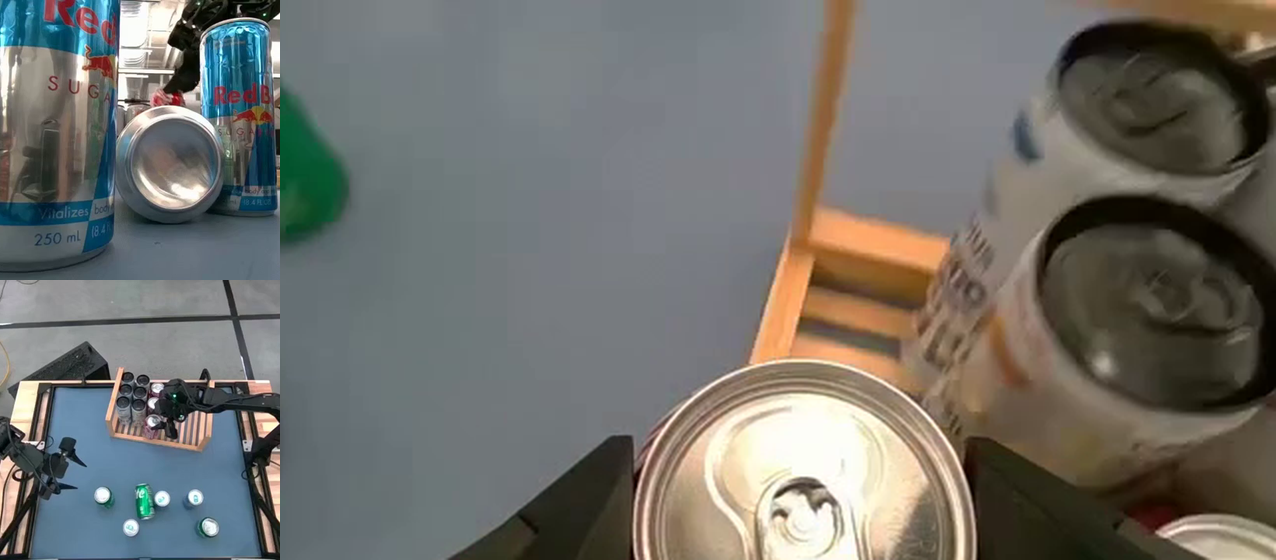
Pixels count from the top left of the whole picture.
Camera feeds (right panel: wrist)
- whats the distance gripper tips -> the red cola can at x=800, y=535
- Roughly 1.4 centimeters.
